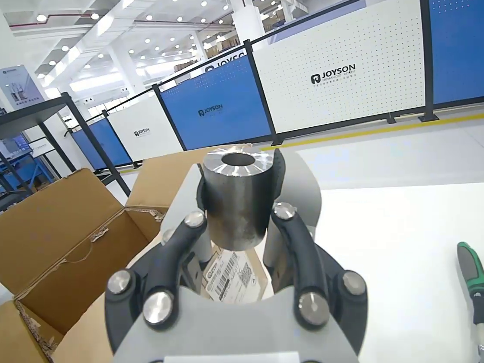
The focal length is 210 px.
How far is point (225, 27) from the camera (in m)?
5.993
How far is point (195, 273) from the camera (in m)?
0.079
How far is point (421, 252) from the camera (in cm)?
29.9
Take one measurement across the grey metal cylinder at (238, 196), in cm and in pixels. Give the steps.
Real size ≈ 5.6 cm
Edge pixels: (238, 147), (238, 250)
Apparent size = 250 − 147 = 103 px
